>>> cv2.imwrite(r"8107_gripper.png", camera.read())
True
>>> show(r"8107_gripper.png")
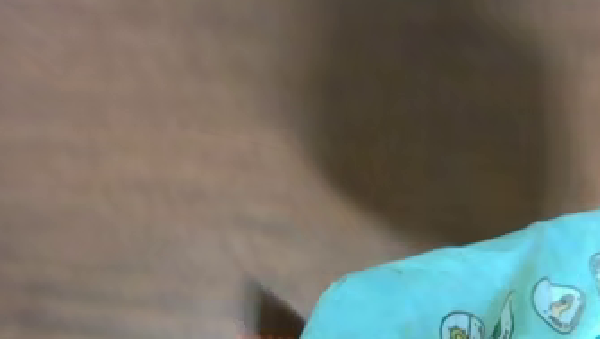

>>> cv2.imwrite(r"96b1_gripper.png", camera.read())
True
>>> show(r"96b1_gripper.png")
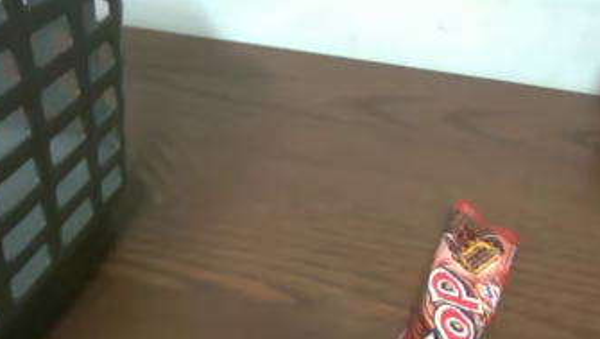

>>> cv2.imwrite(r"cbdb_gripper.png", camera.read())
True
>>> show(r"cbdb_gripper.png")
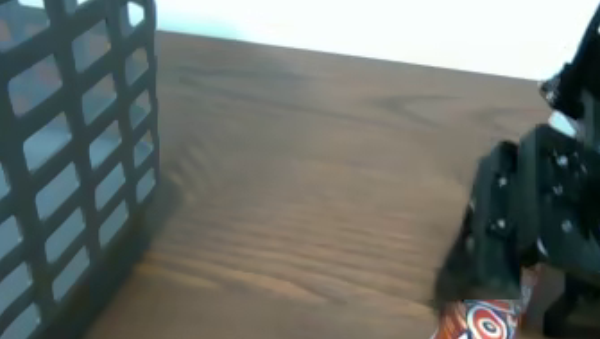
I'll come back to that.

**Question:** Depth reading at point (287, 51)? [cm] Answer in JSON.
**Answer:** {"answer_cm": 62.3}

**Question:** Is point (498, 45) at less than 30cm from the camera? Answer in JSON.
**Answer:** {"answer": false}

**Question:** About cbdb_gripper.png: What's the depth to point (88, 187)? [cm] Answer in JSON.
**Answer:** {"answer_cm": 27.4}

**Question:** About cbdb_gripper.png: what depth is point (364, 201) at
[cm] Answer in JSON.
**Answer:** {"answer_cm": 40.3}

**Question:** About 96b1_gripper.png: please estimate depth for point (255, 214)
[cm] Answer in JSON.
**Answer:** {"answer_cm": 39.2}

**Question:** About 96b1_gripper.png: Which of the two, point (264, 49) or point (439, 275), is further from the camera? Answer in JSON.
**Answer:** {"answer": "point (264, 49)"}

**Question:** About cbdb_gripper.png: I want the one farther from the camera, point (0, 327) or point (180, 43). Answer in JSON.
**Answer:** {"answer": "point (180, 43)"}

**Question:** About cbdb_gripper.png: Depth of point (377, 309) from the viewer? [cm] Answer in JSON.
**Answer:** {"answer_cm": 31.8}

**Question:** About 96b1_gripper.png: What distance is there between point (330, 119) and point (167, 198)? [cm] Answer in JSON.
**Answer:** {"answer_cm": 16.2}

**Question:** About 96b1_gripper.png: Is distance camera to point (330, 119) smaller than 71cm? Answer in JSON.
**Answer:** {"answer": true}

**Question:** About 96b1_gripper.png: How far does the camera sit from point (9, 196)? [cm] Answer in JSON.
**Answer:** {"answer_cm": 25.1}

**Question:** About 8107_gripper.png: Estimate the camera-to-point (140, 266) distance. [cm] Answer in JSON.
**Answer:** {"answer_cm": 21.7}

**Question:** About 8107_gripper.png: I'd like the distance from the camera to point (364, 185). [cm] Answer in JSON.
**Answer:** {"answer_cm": 21.3}

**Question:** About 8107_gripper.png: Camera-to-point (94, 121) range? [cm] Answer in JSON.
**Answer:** {"answer_cm": 22.3}

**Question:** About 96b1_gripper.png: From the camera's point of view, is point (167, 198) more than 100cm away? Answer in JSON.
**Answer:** {"answer": false}

